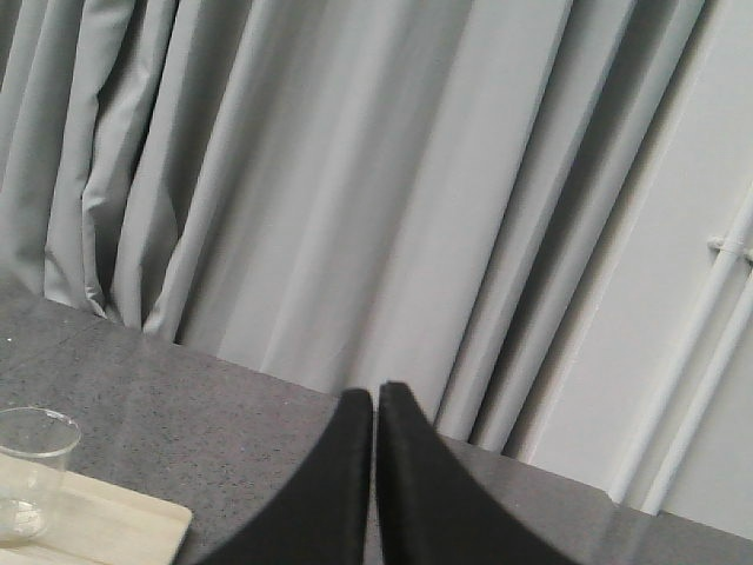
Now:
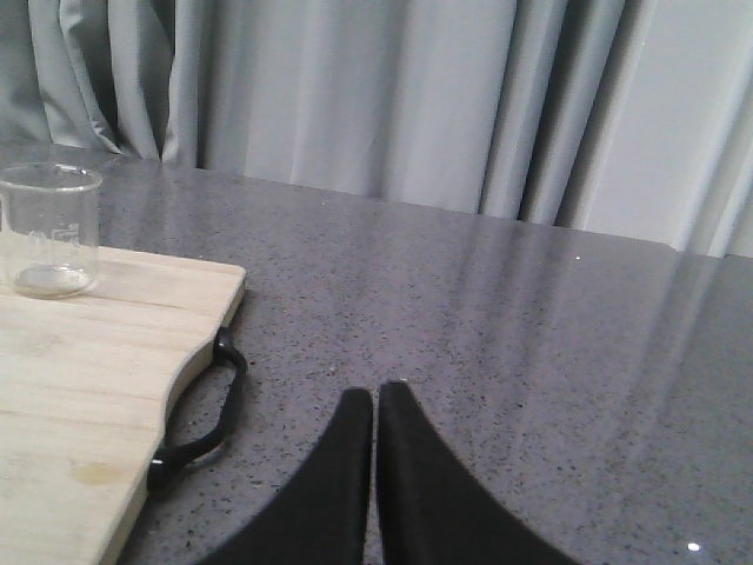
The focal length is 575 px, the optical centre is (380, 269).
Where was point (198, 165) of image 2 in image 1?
[176, 339]
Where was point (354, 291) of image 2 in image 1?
hidden
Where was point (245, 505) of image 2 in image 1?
out of view
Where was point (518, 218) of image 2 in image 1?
[469, 441]
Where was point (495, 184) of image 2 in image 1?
[452, 405]
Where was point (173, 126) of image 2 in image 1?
[162, 304]
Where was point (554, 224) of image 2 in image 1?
[502, 452]
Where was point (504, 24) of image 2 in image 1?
[476, 272]
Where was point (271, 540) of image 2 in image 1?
on the gripper
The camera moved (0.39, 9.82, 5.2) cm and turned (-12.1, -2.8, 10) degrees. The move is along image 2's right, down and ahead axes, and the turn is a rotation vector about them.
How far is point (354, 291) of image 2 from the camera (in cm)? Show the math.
Match in image 1: hidden, so can't triangulate
Estimated depth ~ 42.7 cm
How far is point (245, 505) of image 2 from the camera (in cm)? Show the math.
Match in image 1: out of view, so can't triangulate
Estimated depth ~ 22.0 cm
